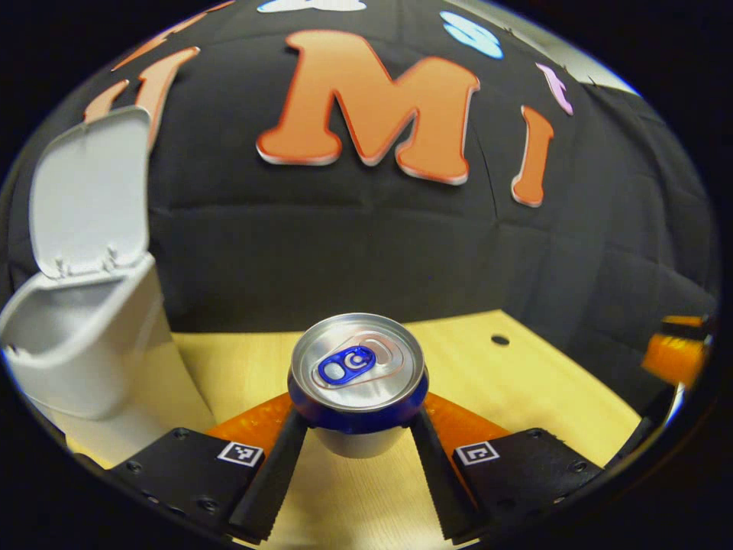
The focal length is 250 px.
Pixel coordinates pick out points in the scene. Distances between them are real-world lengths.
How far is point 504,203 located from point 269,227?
507 mm

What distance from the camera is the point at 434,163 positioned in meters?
0.401

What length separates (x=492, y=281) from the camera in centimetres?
61.4

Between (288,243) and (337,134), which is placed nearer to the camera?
(337,134)

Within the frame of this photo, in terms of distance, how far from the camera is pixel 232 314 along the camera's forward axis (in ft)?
1.401

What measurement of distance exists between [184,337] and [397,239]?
0.512 m

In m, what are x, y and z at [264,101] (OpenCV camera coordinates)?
(-0.153, -0.308, 0.263)

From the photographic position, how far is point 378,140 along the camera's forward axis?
13.86 inches

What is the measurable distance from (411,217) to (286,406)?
418 millimetres

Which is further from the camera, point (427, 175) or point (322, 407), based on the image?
point (427, 175)

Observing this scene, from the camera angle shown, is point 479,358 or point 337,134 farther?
point 479,358

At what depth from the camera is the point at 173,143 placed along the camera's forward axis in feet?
0.802

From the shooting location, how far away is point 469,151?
1.346ft

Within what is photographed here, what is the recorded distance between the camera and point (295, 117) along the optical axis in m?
0.294

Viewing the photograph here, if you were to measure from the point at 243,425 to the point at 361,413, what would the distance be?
58mm

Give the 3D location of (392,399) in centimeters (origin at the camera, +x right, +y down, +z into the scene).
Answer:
(1.1, 5.5, 8.4)

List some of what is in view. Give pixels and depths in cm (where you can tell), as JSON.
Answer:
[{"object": "blue pop can", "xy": [357, 362], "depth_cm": 9.3}, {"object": "bin", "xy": [84, 344]}, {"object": "table", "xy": [531, 389], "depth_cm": 34.7}]

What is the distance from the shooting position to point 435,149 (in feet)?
1.268
